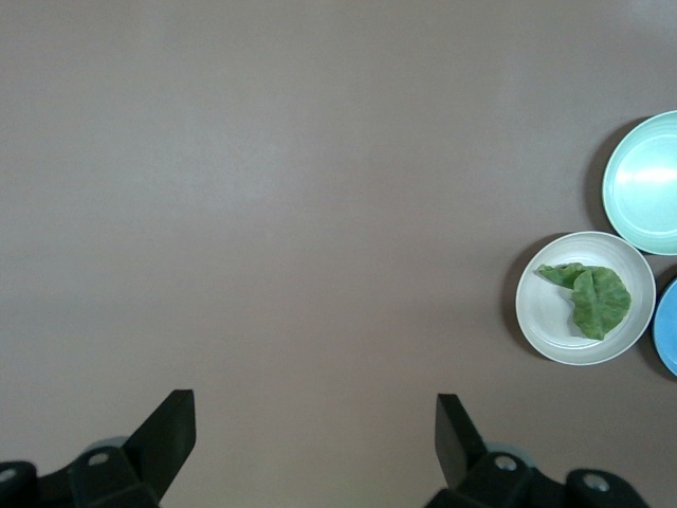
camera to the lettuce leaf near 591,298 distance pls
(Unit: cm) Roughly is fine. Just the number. 59
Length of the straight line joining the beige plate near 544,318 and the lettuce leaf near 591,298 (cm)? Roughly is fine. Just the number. 7
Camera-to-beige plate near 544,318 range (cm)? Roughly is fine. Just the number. 61
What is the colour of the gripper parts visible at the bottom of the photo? The gripper parts are black.
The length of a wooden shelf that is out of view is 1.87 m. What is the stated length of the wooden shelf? 1.87 m
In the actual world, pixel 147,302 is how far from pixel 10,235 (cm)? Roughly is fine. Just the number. 24
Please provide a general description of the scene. Three round dishes are grouped at the right side of a largely empty surface, and one of them holds a leafy item. Two gripper fingers extend into view from the bottom edge.
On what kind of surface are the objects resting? The objects are resting on a plain, smooth, greyish-beige surface.
